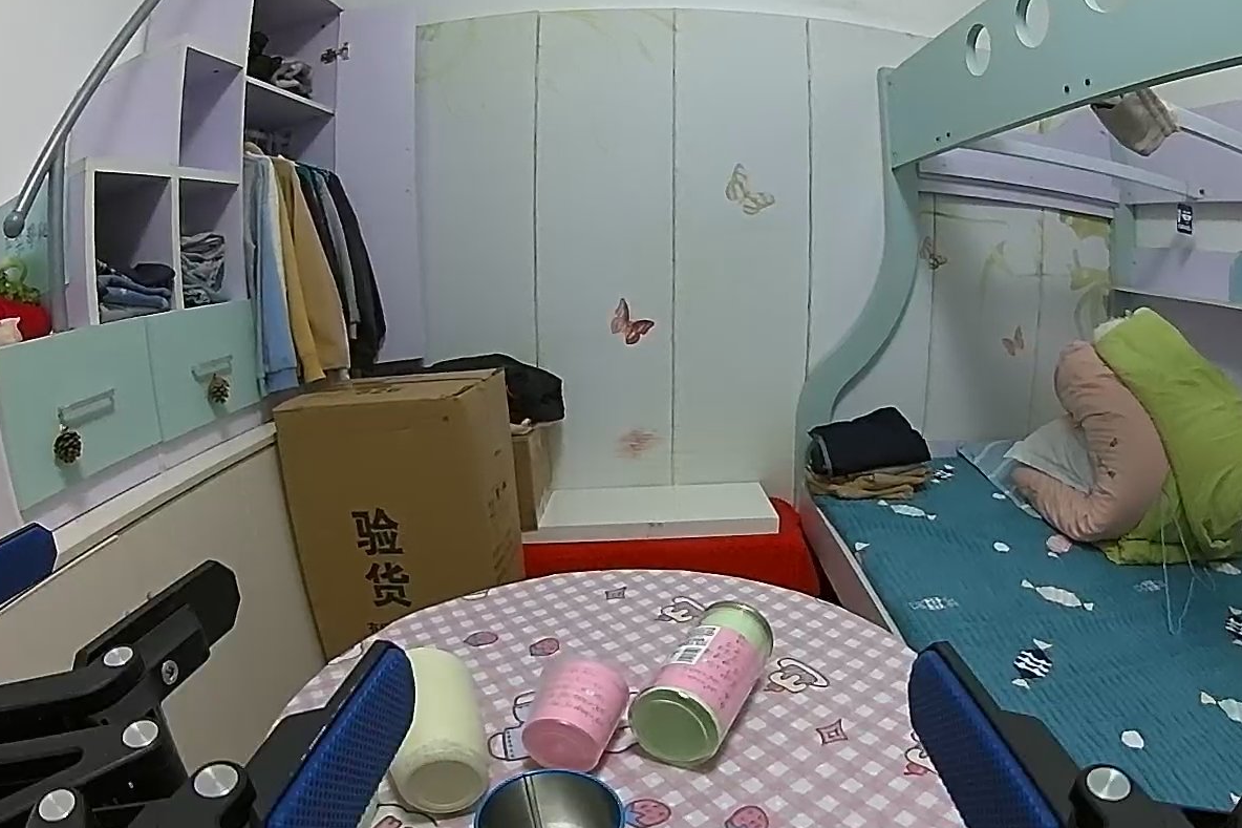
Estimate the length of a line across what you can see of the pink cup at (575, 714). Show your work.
Physical size ~ 5.8 cm
Edge pixels: (536, 699), (615, 729)
Size in the image = sqrt((615 - 536)**2 + (729 - 699)**2) = 85 px
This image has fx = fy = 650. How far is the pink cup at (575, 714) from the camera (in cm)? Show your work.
Distance = focal length * physical size / size in the image = 650 * 5.8 / 85 = 44.4 cm
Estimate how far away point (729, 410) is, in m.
1.927
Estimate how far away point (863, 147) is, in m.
1.689
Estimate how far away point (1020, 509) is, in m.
1.564
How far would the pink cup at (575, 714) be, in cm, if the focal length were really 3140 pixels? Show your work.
Distance = focal length * physical size / size in the image = 3140 * 5.8 / 85 = 214.3 cm
